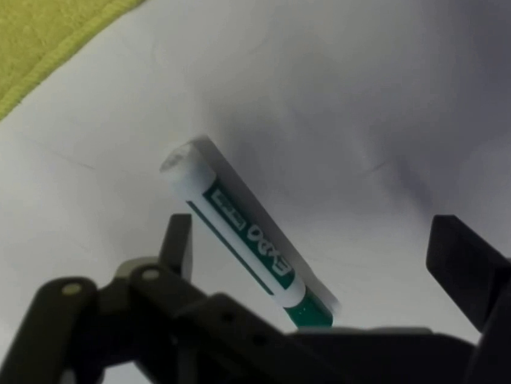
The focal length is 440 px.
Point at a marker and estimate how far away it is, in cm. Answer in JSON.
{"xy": [187, 172], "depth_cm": 17.9}
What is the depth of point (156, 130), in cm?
18.8
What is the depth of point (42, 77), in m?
0.18
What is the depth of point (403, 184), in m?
0.20
